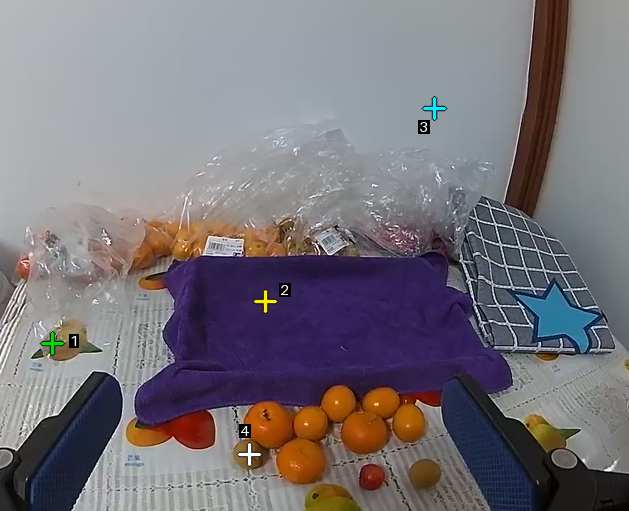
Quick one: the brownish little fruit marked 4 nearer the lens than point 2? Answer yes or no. Yes
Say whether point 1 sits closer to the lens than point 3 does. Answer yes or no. Yes
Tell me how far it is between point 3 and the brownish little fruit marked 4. Approximately 0.640 meters
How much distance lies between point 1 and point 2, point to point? Approximately 0.266 meters
